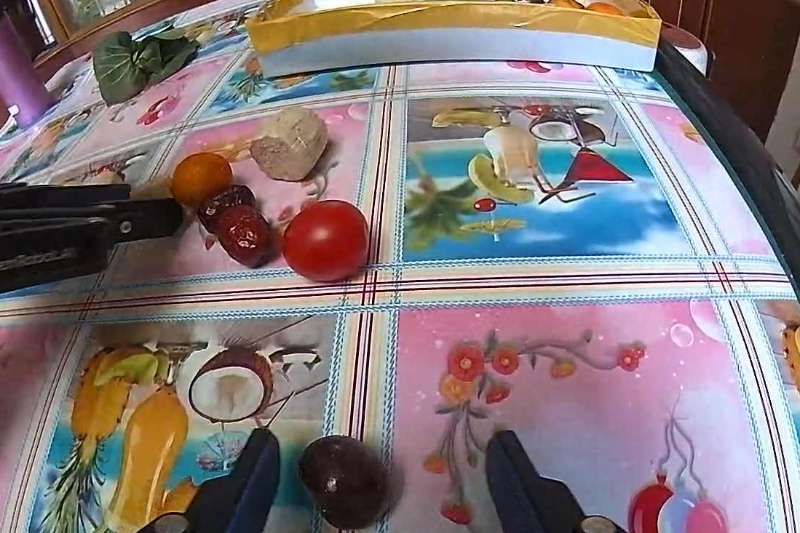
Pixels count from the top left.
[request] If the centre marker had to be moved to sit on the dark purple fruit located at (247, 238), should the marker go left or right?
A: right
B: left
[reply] B
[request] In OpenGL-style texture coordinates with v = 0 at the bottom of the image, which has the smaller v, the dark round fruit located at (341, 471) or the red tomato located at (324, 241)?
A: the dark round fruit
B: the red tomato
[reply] A
